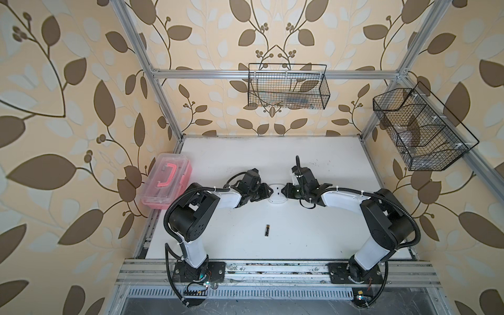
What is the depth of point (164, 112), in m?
1.093
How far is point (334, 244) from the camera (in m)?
0.873
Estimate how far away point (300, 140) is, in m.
1.215
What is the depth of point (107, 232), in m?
0.707
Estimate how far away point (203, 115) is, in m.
1.139
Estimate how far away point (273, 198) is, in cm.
92.2
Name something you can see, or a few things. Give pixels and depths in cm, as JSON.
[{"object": "black gold AA battery", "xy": [267, 229], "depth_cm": 85.3}, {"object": "aluminium mounting rail", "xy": [131, 273], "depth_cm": 76.2}, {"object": "pink clear plastic box", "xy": [170, 174], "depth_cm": 91.2}]
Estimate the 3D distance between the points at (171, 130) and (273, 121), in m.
0.633
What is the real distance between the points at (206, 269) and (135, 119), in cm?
69.1
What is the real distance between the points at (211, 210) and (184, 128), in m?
0.869
